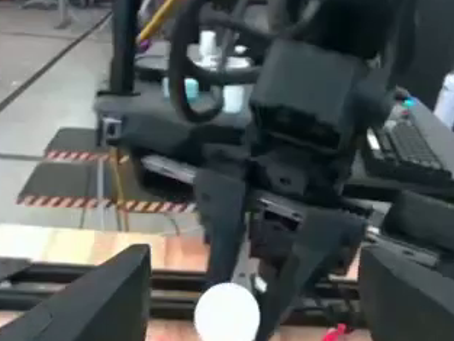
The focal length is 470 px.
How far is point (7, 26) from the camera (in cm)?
532.7
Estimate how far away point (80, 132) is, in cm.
315.4
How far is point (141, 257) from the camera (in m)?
0.097
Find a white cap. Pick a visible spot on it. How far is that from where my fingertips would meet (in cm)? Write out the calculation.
Where the fingertips would meet: at (258, 265), depth ≈ 11.0 cm
White cap: at (228, 315), depth ≈ 20.1 cm
Ahead = object depth - fingertip depth = 20.1 - 11.0 = 9.1 cm
Right of the fingertips ≈ -0.4 cm
Down from the fingertips ≈ 3.8 cm
Straight-line distance = √(ahead² + right² + down²) = √(9.1² + (-0.4)² + 3.8²) = 9.9 cm
